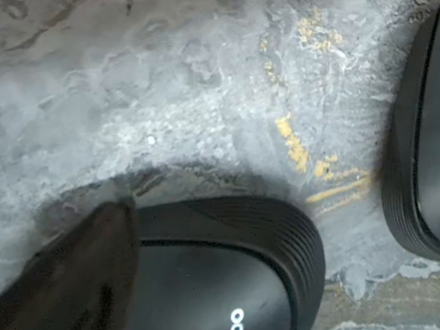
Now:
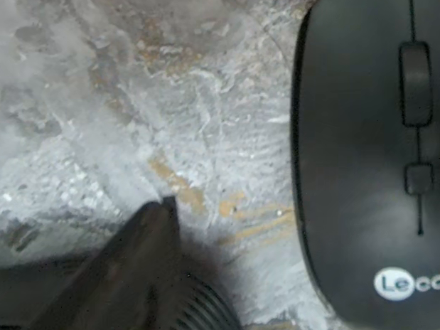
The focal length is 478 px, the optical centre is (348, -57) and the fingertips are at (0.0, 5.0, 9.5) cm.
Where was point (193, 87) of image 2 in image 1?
[328, 62]
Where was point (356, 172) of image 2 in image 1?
out of view
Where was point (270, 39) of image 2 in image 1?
[388, 34]
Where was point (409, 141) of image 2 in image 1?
out of view
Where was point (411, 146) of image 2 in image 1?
out of view
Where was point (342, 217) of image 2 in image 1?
out of view
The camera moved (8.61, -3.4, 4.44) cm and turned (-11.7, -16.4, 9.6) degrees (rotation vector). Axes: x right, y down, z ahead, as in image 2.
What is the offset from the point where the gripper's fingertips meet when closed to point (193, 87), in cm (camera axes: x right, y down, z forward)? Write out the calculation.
Same point in image 1: (328, 62)
Lens distortion: small
Without the rotation = (328, 62) rotated by (11.7, 16.4, -9.6) degrees = (478, -46)
Parallax in x = 478 - 193 = 285 px
Pixels from centre = 478 - 348 = 130 px
Depth = (focal length * move right - pixels from centre * move ahead) / parallax = (478 * 8.61 - 130 * 4.44) / 285 = (4115.58 - 577.2) / 285 = 3538.38 / 285 = 12.4 cm
Right of the camera: about -4.0 cm
Down from the camera: about 3.5 cm
Offset = (right, down, depth) - fingertips = (-4.0, 3.5, 12.4) - (0.0, 5.0, 9.5) = (-4.0, -1.5, 2.9) cm
If I closed now, would that point be between the fingertips? no
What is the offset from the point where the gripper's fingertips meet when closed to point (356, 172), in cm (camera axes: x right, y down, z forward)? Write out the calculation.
Same point in image 1: out of view, so can't triangulate
Depth: about 10.6 cm
Right of the camera: about 0.2 cm
Down from the camera: about 4.7 cm
Offset = (right, down, depth) - fingertips = (0.2, 4.7, 10.6) - (0.0, 5.0, 9.5) = (0.2, -0.3, 1.1) cm
If I closed now, would that point be between the fingertips? maybe
